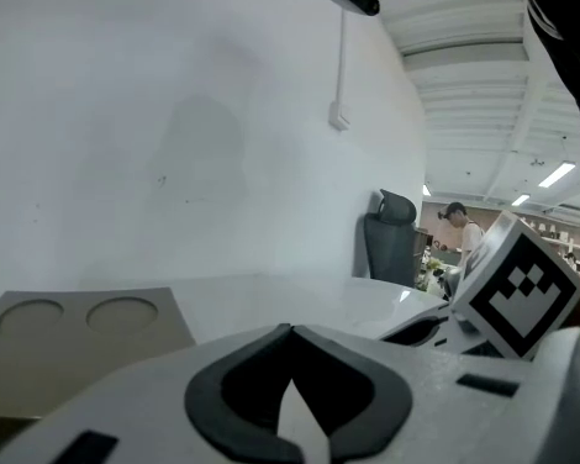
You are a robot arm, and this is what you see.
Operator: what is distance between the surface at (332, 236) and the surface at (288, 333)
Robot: about 68.4 centimeters
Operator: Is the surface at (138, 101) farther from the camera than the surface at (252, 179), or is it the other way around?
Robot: the surface at (252, 179)
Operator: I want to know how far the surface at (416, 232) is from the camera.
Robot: about 141.5 centimeters
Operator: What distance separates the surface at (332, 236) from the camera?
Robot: about 75.4 centimeters
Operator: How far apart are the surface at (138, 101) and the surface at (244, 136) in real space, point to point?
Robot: about 25.1 centimeters
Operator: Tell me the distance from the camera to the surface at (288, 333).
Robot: about 9.5 centimeters
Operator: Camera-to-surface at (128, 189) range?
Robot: about 28.5 centimeters
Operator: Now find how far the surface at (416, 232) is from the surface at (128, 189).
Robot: about 179.6 centimeters
